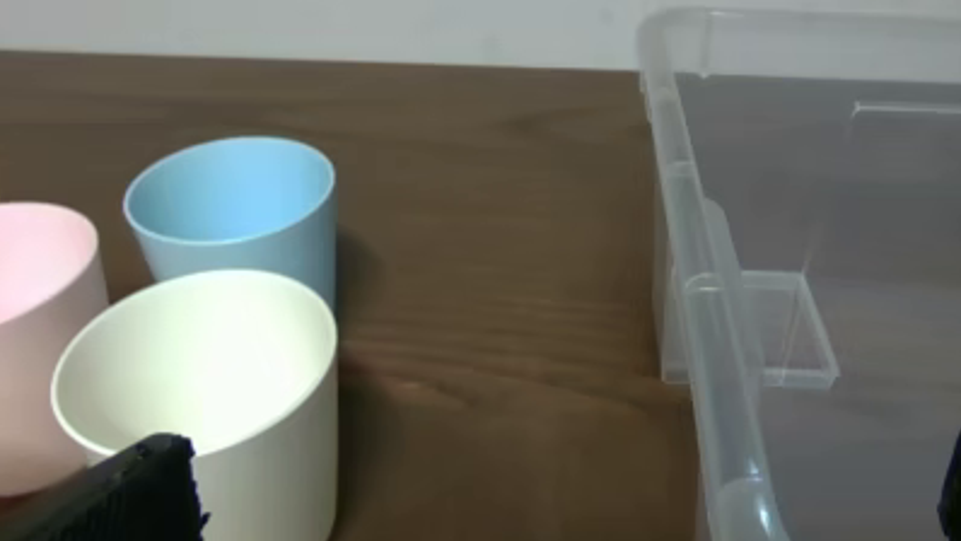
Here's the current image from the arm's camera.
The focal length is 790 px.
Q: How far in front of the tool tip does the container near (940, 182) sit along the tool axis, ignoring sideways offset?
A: 25.4 centimetres
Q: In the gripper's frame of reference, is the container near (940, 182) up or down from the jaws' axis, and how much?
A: 8.0 centimetres down
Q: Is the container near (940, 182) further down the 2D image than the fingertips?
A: No
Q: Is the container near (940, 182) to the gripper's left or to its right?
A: Right
